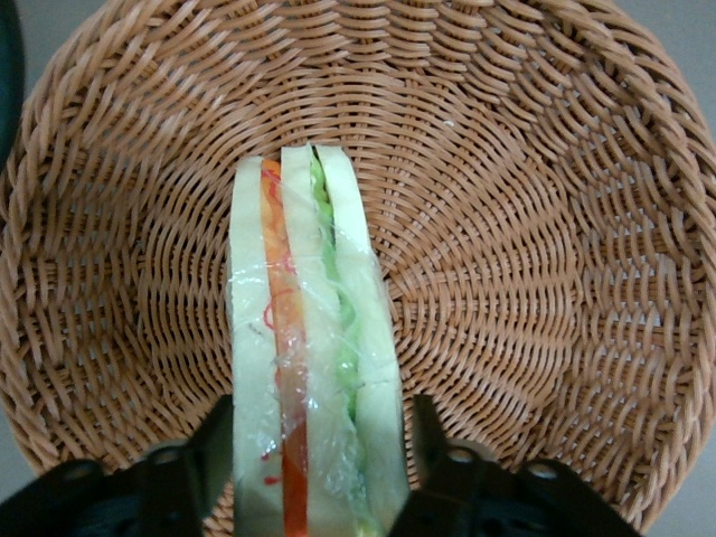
Let me know whether the basket at (538,223) is farther from the camera than 50 cm. (Y/N)
Answer: N
I want to know how far the sandwich at (313,359) is from the camera. Reply in plain English.
Answer: 13.1 cm from the camera.
Give me the depth of the surface at (266,305). Reply in plain English.
Answer: Looks like 13.9 cm.
what depth is the surface at (24,90) at
Reply in plain English.
Answer: I'd estimate 20.9 cm.
The surface at (600,46) is further than the surface at (84,465) by how much? Reply in plain English.
Answer: 3.6 cm farther.
Give me the depth of the surface at (288,425). Reply in plain English.
Answer: Roughly 12.2 cm from the viewpoint.
